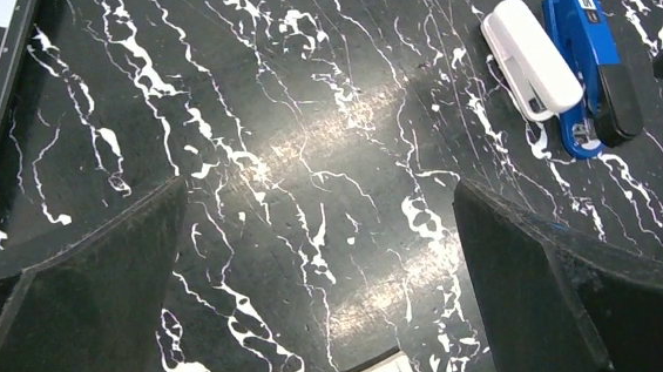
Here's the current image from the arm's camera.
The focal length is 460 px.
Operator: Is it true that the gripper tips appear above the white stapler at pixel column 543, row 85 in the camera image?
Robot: No.
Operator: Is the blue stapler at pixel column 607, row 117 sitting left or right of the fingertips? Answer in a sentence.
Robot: To reach the blue stapler at pixel column 607, row 117, the hand has to go right.
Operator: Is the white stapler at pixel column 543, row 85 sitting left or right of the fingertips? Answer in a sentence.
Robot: To reach the white stapler at pixel column 543, row 85, the hand has to go right.
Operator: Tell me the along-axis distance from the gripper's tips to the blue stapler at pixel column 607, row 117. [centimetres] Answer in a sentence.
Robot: For the fingertips to be even with the blue stapler at pixel column 607, row 117, the arm must advance 16.1 cm.
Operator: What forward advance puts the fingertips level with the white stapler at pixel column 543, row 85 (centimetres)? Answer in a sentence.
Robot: To be level with the white stapler at pixel column 543, row 85, the gripper must still advance 18.7 cm.
